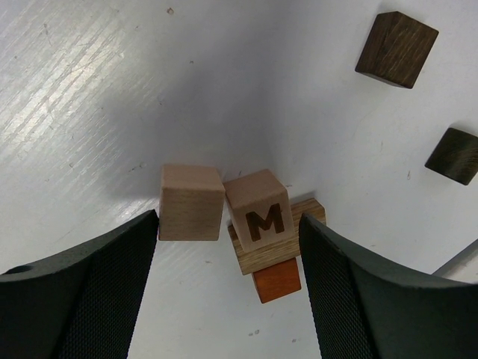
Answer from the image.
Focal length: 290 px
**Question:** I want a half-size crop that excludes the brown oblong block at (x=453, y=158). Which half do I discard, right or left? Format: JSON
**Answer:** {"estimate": "right"}

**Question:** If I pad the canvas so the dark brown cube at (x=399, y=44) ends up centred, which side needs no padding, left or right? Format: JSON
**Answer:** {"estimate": "left"}

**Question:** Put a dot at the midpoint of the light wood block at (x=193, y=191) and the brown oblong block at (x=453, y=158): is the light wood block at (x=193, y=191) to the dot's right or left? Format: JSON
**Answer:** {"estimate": "left"}

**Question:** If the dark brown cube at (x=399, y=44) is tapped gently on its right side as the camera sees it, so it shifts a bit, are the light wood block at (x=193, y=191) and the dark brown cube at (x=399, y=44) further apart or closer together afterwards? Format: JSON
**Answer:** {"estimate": "closer together"}

